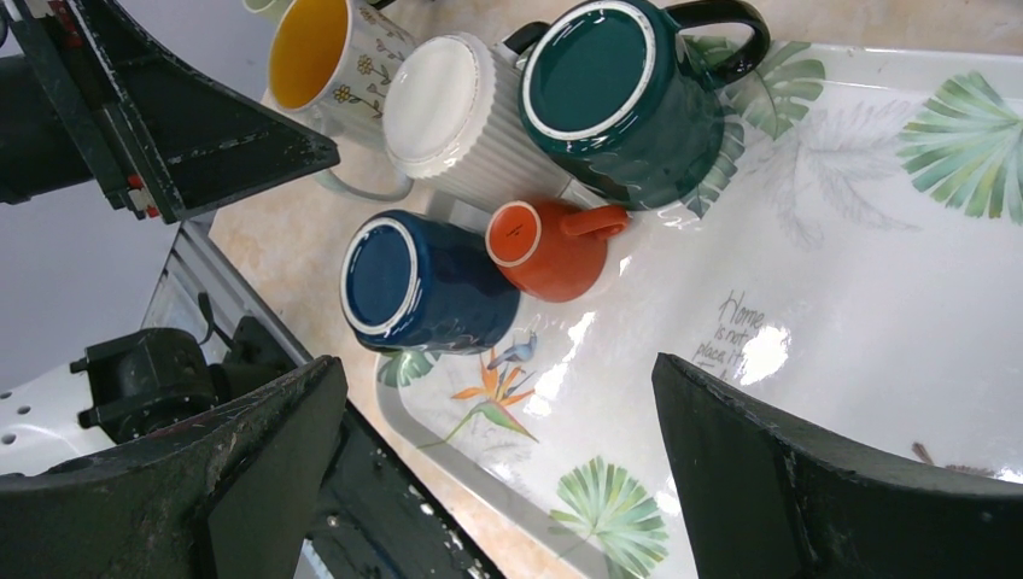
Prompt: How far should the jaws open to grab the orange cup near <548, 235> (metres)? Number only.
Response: 0.072

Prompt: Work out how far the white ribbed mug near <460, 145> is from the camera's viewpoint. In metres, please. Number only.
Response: 0.272

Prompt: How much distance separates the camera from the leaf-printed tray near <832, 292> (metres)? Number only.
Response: 0.251

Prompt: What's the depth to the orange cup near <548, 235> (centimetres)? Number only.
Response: 28.5

